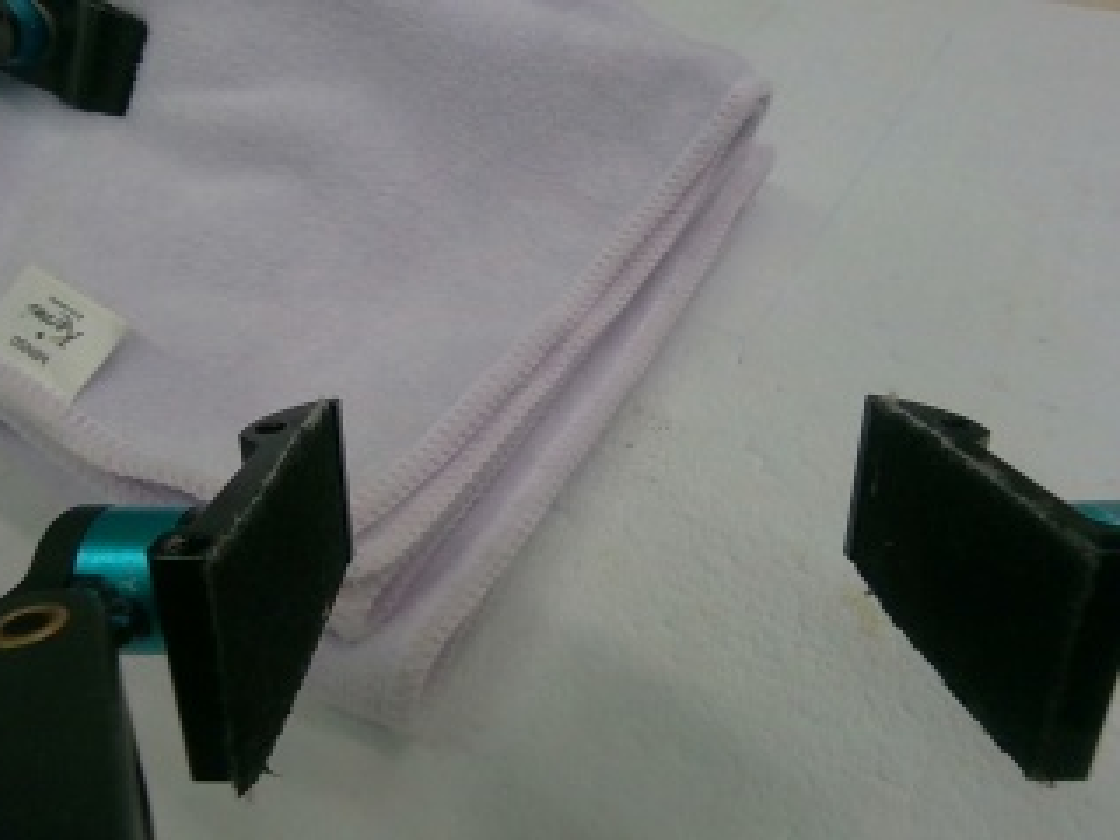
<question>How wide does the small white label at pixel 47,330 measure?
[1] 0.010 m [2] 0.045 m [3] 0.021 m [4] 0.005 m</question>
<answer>3</answer>
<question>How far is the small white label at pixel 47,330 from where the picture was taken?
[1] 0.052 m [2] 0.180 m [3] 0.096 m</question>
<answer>2</answer>
